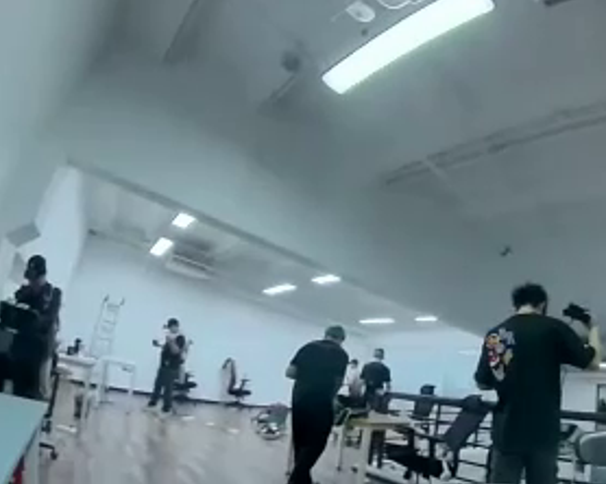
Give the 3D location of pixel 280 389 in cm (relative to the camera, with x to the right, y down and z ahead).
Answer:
(-64.4, 305.4, 692.1)

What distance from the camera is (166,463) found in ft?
9.728

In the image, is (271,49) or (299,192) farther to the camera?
(299,192)

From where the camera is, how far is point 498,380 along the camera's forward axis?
1.492 meters

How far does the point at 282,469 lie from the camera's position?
10.448ft

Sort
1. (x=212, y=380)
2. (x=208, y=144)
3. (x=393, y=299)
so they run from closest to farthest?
(x=208, y=144) < (x=393, y=299) < (x=212, y=380)

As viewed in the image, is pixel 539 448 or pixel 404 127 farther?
pixel 404 127

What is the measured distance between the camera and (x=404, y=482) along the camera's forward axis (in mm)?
2645

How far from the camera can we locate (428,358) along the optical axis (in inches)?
205.62

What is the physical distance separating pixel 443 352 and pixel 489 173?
330.2 cm

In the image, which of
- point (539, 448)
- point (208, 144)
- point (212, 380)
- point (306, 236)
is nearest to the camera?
point (539, 448)

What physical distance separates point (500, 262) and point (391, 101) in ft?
11.861

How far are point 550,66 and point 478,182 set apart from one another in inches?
68.94

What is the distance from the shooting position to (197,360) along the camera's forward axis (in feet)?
23.337

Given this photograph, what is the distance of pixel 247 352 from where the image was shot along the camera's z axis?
7.231m

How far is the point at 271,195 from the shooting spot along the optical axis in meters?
3.238

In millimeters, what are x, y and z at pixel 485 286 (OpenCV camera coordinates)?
(3041, 681, 5032)

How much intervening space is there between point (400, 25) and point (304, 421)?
2797mm

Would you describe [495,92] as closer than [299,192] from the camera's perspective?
Yes

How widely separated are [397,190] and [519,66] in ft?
7.098

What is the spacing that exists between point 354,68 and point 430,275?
3.018 meters

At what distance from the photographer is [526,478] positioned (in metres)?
1.199

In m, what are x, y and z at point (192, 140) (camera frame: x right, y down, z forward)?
(-0.906, -0.816, 2.908)
